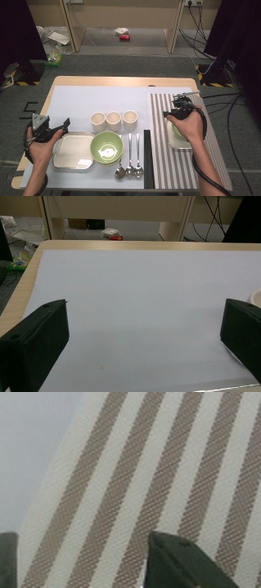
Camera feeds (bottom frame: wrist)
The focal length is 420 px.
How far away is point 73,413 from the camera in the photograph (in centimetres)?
27.0

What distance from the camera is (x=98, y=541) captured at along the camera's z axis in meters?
0.229

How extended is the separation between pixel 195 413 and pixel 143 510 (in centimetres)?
7.4

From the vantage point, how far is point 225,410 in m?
0.277

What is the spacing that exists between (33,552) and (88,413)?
99 millimetres

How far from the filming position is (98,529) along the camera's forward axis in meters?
0.232

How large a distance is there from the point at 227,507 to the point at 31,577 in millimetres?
115

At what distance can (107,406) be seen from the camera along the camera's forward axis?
0.274 m

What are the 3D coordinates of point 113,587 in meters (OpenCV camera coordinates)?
(-0.009, 0.051, 0.217)

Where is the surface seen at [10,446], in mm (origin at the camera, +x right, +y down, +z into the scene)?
(-75, -28, 256)

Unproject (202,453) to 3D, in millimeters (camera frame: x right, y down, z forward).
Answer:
(41, -20, 261)

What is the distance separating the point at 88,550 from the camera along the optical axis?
226 mm

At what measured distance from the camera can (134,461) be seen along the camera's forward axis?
255 mm

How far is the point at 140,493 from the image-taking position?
0.245 m

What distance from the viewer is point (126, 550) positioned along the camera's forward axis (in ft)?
0.746
